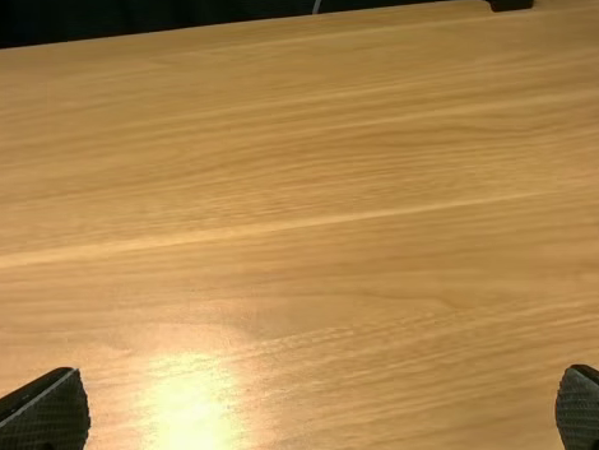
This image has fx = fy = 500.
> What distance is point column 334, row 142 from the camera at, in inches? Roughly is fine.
15 inches
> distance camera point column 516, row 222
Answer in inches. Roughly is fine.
12 inches
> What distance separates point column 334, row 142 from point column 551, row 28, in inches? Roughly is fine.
12 inches
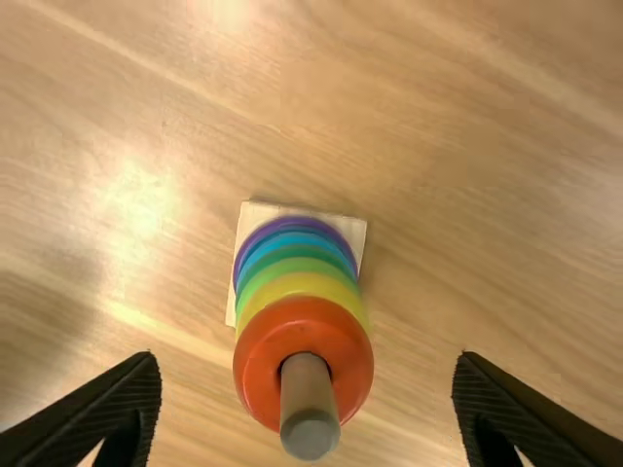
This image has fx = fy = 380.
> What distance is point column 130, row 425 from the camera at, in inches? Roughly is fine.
3 inches
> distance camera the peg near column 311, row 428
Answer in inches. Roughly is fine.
4 inches
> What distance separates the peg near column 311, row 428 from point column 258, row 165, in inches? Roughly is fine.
7 inches
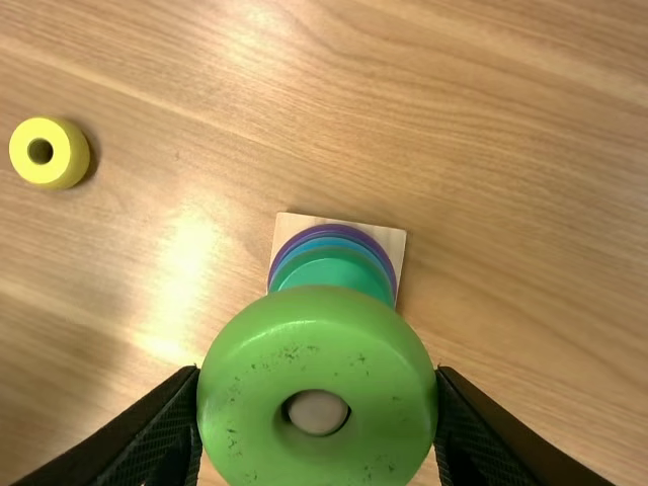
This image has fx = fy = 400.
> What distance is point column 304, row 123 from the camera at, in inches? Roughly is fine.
10 inches
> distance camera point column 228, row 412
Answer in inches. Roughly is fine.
3 inches
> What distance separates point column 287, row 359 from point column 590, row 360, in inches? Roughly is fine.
11 inches
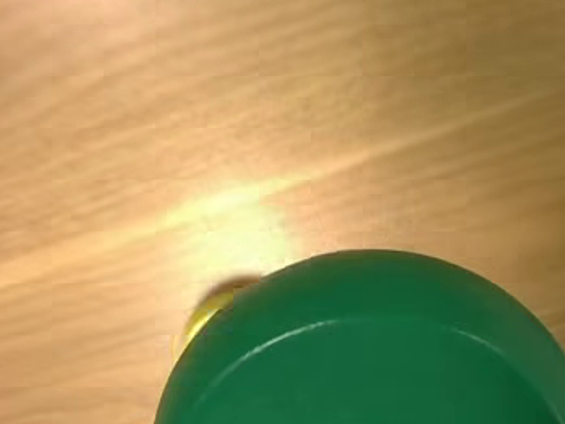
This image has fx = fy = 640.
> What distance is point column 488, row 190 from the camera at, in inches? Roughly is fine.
10 inches
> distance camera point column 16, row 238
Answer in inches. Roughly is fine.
11 inches
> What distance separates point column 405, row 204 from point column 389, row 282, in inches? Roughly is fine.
7 inches
